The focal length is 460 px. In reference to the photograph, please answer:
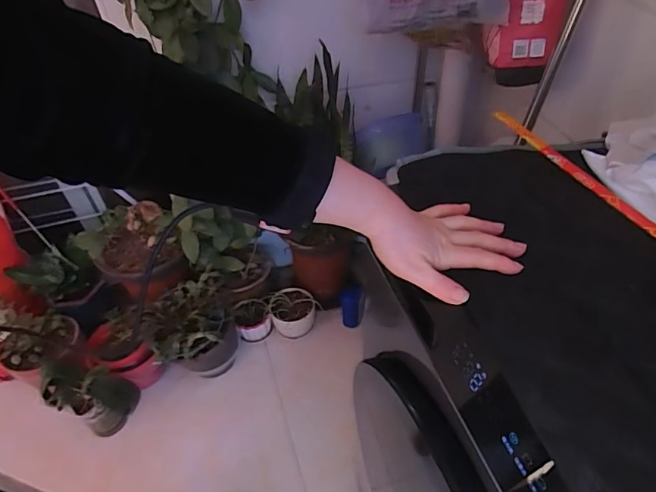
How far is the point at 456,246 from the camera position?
0.424 m

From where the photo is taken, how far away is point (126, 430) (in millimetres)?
1241

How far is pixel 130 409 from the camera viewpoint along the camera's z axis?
3.815 ft

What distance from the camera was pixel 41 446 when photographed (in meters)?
1.203

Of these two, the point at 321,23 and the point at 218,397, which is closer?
the point at 321,23

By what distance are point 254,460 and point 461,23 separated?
1.103 metres

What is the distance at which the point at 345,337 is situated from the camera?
1396 millimetres

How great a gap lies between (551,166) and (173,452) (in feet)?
3.697

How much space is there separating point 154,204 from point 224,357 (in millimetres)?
475

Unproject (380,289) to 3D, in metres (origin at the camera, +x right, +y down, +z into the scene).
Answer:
(0.167, 0.137, 1.395)

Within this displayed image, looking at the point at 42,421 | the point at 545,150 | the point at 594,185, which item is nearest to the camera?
the point at 594,185

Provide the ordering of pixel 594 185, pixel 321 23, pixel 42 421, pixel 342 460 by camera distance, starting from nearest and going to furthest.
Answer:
pixel 594 185 → pixel 321 23 → pixel 342 460 → pixel 42 421

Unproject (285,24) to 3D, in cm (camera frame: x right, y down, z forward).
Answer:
(-8.7, -49.2, 107.3)

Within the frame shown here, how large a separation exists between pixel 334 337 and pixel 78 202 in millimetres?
816

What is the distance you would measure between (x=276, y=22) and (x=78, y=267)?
78.4 centimetres

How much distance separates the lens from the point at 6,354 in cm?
115.1

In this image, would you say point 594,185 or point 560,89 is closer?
point 594,185

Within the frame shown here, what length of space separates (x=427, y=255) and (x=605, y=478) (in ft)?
0.703

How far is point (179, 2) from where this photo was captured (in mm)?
961

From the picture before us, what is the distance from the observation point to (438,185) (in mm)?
539

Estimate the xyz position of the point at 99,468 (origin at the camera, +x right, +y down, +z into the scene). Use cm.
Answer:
(-55.3, 54.8, 116.9)

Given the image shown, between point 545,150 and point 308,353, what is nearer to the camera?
point 545,150

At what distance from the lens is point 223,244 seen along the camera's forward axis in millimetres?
1274
